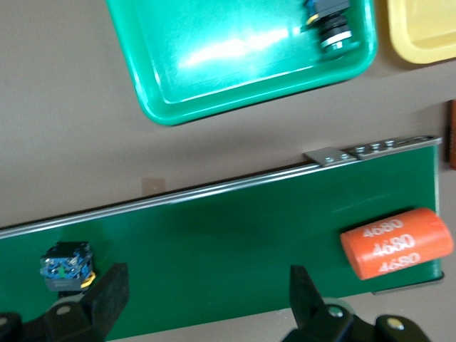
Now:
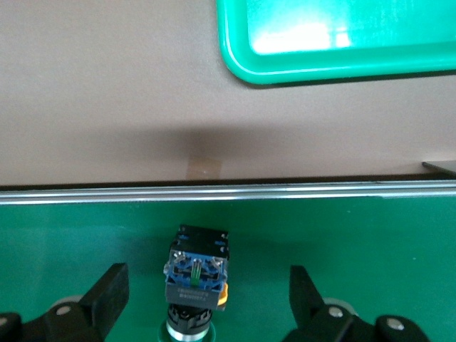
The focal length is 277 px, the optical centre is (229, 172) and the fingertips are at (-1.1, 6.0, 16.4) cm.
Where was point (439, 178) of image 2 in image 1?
[306, 164]
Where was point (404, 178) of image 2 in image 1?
[289, 167]
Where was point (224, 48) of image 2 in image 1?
[143, 107]
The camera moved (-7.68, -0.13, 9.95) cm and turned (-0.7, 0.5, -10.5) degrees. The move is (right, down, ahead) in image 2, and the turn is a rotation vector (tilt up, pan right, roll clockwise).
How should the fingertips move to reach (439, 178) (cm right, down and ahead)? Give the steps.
In image 1: (306, 164)
Lens distortion: small
Corrected for the turn = (306, 164) rotated by (0.7, -0.5, 10.5) degrees = (304, 175)
Parallax in x = 304 − 439 = -135 px
Pixels from centre = 304 − 229 = 75 px
Depth = (focal length × move right − pixels from centre × move ahead) ÷ parallax = (277 × (-7.68) − 75 × 9.95) ÷ (-135) = (-2127.36 − 746.25) ÷ (-135) = -2873.61 ÷ (-135) = 21.3 cm
Right of the camera ≈ 16.4 cm
Down from the camera ≈ 0.5 cm
Offset = (right, down, depth) − fingertips = (16.4, 0.5, 21.3) − (-1.1, 6.0, 16.4) = (17.5, -5.5, 4.9) cm
Would the fingertips close on that exact spot? no
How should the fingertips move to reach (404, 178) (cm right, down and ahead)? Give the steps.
In image 1: (289, 167)
Lens distortion: small
Corrected for the turn = (289, 167) rotated by (0.7, -0.5, 10.5) degrees = (287, 174)
Parallax in x = 287 − 404 = -117 px
Pixels from centre = 287 − 229 = 58 px
Depth = (focal length × move right − pixels from centre × move ahead) ÷ parallax = (277 × (-7.68) − 58 × 9.95) ÷ (-117) = (-2127.36 − 577.1) ÷ (-117) = -2704.46 ÷ (-117) = 23.1 cm
Right of the camera = (x − centre x) × depth ÷ focal length = (404 − 229) × 23.1 ÷ 277 = 14.6 cm
Down from the camera = (y − centre y) × depth ÷ focal length = (178 − 172) × 23.1 ÷ 277 = 0.5 cm
Offset = (right, down, depth) − fingertips = (14.6, 0.5, 23.1) − (-1.1, 6.0, 16.4) = (15.7, -5.5, 6.7) cm
Would the fingertips close on that exact spot? no
